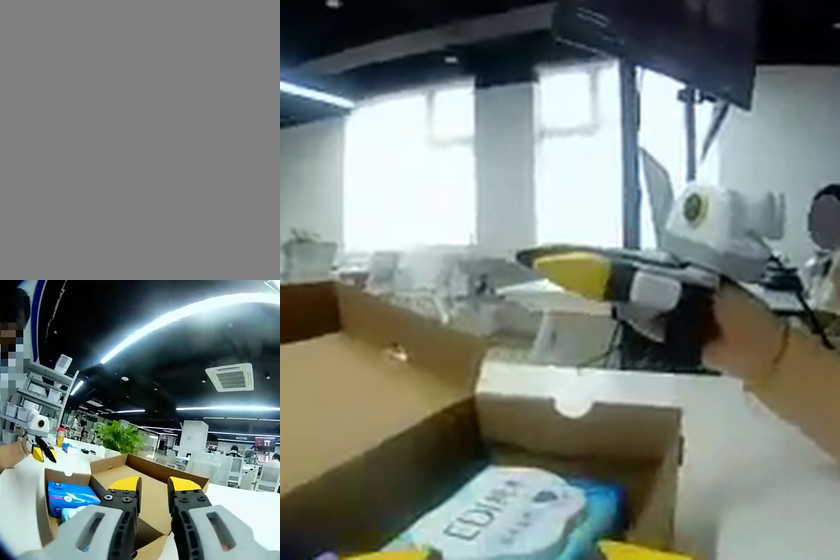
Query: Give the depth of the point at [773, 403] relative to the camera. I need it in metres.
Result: Maybe 0.42 m.
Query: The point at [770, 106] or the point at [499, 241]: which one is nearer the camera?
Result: The point at [770, 106] is closest.
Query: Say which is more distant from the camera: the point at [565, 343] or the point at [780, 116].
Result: I think the point at [780, 116].
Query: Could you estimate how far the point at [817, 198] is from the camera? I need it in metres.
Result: It's 2.42 m away.
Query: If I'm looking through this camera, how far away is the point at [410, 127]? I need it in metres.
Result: Somewhere near 5.06 m.
